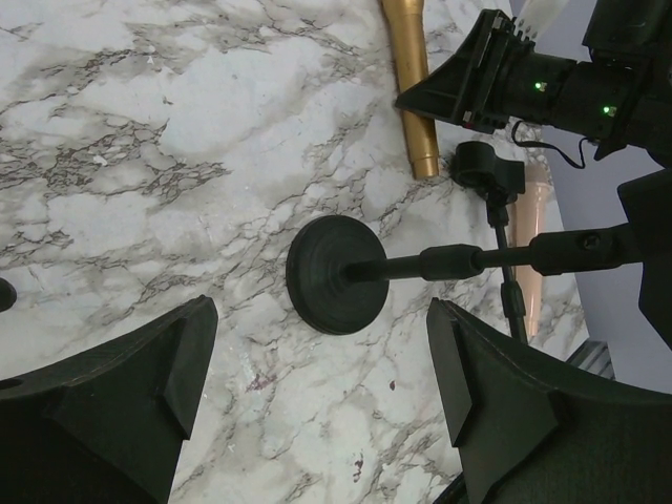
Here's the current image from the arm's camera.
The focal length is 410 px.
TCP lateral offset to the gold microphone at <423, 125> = Right by 99 millimetres.
